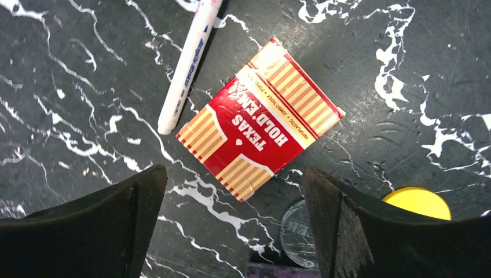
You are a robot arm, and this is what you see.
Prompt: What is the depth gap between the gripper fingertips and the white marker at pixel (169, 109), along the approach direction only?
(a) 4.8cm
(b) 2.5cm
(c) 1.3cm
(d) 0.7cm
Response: (a)

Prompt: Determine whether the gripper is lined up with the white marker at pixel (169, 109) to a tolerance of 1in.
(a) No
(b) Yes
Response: (a)

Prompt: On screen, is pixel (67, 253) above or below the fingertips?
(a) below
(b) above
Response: (a)

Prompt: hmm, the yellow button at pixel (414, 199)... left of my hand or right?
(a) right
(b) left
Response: (a)

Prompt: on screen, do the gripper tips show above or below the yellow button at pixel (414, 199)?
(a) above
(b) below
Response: (a)

